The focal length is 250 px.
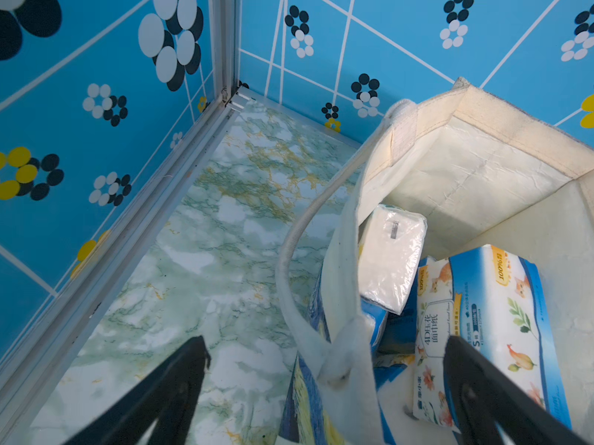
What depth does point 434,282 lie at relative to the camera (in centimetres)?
24.2

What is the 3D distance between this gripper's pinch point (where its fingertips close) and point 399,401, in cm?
18.9

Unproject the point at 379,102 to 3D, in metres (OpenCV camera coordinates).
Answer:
(0.169, -0.228, 0.480)

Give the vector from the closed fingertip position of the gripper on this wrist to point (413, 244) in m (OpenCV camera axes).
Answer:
(0.106, -0.025, 0.139)

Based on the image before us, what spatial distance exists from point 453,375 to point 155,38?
439 mm

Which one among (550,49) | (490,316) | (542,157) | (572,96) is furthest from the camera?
(572,96)

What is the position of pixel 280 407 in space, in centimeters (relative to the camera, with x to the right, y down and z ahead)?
(-1.7, 21.0, 31.8)

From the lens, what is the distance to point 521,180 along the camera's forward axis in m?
0.23

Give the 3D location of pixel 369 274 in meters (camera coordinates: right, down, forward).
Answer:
(0.074, 0.048, 0.245)

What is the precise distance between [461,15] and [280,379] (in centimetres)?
54.2

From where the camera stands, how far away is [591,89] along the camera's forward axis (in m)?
0.34

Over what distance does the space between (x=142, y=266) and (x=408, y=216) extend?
33.3cm

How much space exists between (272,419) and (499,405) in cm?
31.2

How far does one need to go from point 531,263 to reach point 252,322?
0.32 m

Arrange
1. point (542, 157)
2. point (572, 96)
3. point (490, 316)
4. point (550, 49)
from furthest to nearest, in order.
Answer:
point (572, 96) > point (550, 49) > point (542, 157) > point (490, 316)

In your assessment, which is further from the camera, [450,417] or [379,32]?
[379,32]

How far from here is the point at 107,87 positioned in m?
0.30

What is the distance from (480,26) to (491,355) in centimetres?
42.2

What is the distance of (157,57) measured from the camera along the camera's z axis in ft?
1.13

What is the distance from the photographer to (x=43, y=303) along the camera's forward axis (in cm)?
33.2

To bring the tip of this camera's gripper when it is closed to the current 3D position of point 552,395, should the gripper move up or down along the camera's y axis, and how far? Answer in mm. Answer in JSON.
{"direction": "down", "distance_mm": 70}

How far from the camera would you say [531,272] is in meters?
0.20

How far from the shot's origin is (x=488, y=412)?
0.07 metres

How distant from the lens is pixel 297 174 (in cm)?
45.9

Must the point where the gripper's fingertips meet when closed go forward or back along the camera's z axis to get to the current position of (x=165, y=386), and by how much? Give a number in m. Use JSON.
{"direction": "back", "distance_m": 0.017}

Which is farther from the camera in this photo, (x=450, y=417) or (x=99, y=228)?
(x=99, y=228)
